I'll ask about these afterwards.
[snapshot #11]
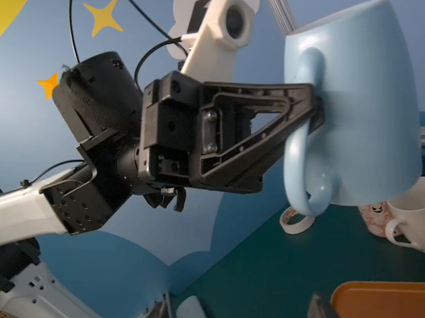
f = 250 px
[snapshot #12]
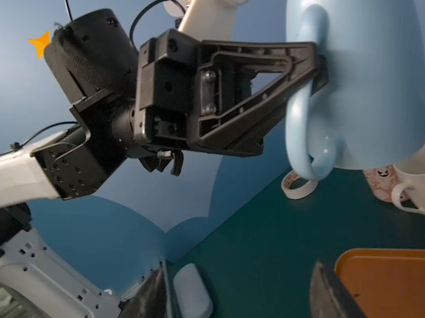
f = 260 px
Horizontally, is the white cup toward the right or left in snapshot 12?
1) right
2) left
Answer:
1
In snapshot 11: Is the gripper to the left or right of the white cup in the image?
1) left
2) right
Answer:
1
